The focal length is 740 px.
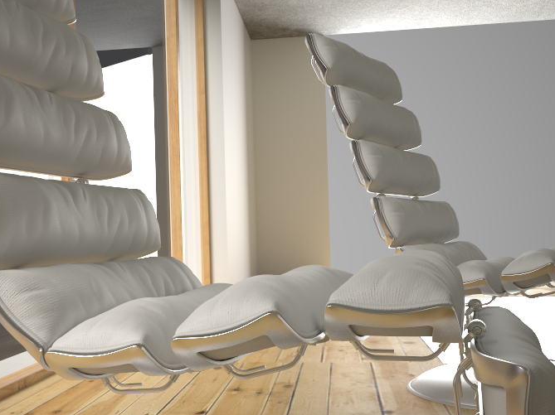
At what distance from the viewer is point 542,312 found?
3.83 metres

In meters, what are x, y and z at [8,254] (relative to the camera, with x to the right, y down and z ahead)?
(-0.34, 0.06, 0.90)

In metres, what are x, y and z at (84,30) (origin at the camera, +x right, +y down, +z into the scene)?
(-0.75, -0.69, 2.81)

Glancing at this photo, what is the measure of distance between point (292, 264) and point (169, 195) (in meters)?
3.42

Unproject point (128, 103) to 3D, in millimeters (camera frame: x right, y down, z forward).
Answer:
(-696, -483, 3398)

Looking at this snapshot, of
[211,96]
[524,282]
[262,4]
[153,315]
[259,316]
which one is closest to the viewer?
[259,316]

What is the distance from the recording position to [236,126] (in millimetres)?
6152

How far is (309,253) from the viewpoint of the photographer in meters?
7.47

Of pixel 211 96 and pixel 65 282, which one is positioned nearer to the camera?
pixel 65 282

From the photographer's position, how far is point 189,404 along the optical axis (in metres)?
1.85

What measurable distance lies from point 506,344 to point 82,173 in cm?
76

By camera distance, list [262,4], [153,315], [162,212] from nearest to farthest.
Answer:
[153,315]
[162,212]
[262,4]

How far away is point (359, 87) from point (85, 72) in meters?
1.06

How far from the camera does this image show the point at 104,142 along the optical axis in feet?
4.05

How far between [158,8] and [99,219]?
10.5 ft

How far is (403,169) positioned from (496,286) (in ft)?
1.35

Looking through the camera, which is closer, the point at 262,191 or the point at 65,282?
the point at 65,282

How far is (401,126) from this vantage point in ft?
7.24

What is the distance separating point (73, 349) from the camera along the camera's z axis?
79 centimetres

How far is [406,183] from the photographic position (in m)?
2.11

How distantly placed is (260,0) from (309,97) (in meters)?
1.43

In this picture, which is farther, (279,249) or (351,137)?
(279,249)

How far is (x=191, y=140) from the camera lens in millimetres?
4933
